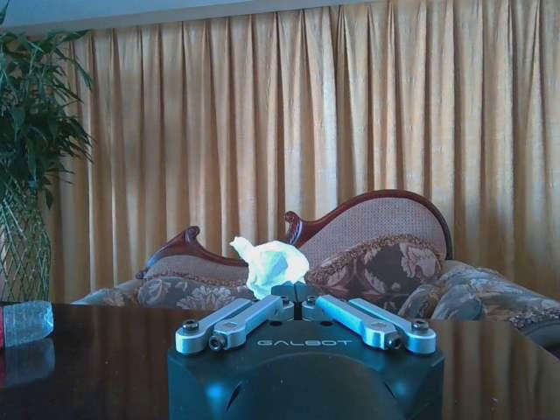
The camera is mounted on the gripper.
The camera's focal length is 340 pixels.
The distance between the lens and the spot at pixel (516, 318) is 0.89m.
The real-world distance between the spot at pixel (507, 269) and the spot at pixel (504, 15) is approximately 1.62m.
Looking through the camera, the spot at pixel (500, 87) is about 2.17m away.
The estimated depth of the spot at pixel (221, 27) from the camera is 2.42m.
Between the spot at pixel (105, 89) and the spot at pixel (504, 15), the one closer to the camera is the spot at pixel (504, 15).
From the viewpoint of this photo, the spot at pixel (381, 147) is 2.31m away.
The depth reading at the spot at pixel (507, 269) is 2.14m.
